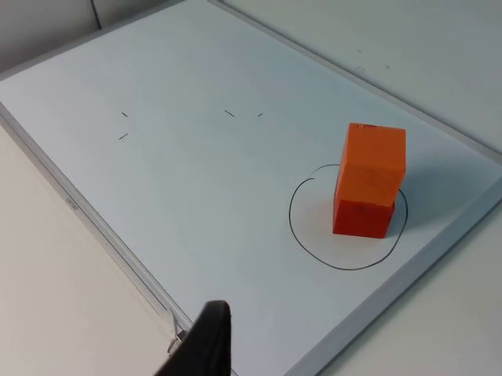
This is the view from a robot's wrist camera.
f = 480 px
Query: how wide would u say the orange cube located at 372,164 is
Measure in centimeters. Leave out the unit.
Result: 5.2
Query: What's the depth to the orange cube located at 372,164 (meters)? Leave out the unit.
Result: 0.404
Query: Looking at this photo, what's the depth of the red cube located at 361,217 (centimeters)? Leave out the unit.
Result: 45.5
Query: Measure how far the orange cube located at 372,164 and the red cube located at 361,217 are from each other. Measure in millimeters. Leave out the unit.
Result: 69
